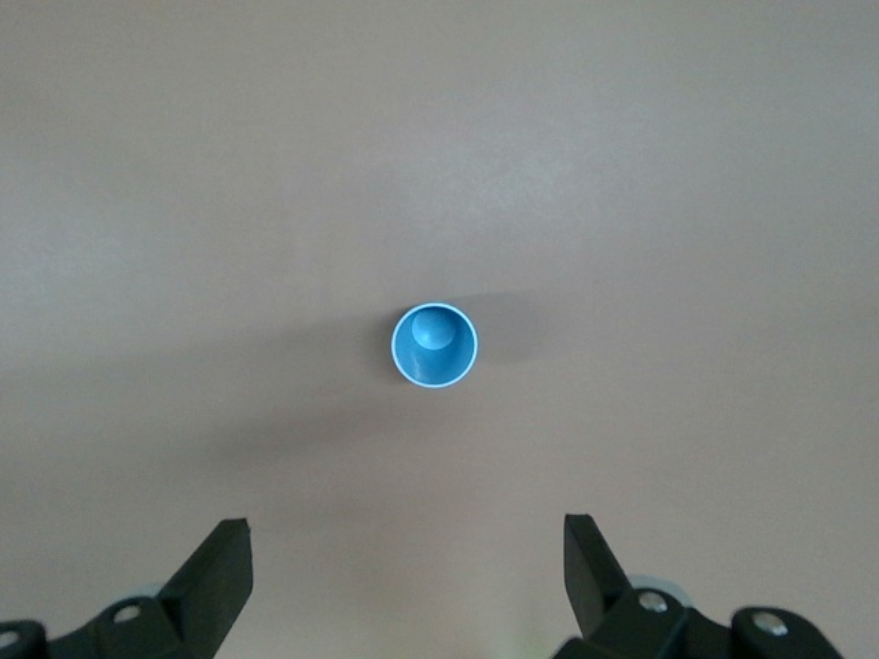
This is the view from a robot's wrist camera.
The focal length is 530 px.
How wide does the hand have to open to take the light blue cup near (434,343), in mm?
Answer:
88 millimeters
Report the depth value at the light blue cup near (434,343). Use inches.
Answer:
22.8 inches
